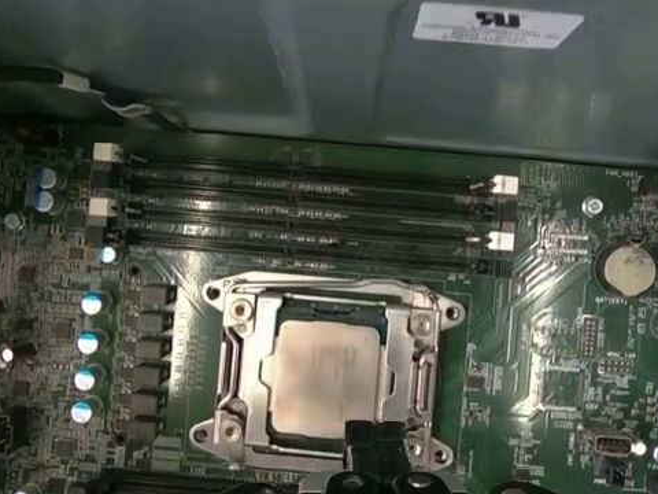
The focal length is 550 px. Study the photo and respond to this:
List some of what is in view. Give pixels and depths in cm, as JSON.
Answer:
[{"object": "cpu cover", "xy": [424, 368], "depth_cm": 20.7}, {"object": "round coin battery", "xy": [625, 266], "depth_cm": 20.6}]

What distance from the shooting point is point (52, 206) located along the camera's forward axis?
0.216 metres

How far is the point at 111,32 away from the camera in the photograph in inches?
5.13

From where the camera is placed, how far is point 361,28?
4.36 inches

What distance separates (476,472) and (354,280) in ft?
0.292

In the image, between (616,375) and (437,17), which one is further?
(616,375)

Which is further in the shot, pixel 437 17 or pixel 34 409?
pixel 34 409

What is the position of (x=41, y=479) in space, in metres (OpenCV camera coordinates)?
(-0.113, 0.091, 0.215)

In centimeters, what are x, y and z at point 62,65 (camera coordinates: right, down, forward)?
(-7.8, -5.3, 15.9)

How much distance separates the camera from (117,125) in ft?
0.708

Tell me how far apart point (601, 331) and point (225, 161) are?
162 millimetres

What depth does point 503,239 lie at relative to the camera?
0.645ft

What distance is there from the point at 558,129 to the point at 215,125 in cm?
12.6

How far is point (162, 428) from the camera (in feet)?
0.705

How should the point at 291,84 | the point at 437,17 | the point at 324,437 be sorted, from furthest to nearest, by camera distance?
1. the point at 324,437
2. the point at 291,84
3. the point at 437,17

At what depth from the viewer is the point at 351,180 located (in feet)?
0.699

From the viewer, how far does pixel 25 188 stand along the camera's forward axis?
21.7 centimetres
